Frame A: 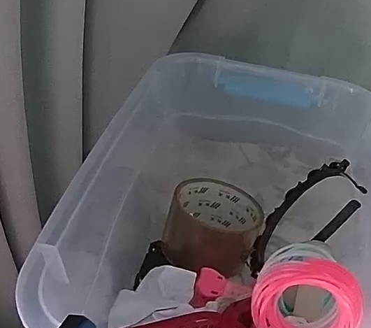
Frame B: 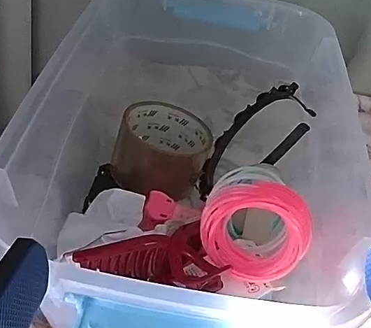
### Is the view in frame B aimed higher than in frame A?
no

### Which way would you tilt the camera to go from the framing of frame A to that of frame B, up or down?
down

